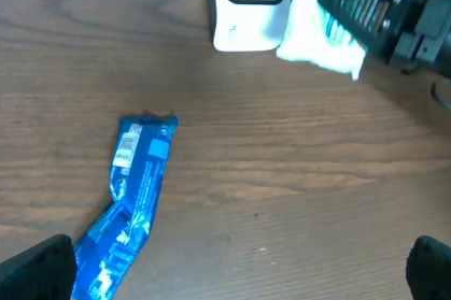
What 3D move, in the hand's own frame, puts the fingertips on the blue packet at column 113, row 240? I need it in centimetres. It's 11.1 centimeters left, 14.9 centimeters down and 16.2 centimeters forward in the gripper's frame.
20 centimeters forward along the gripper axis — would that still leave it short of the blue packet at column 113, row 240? No
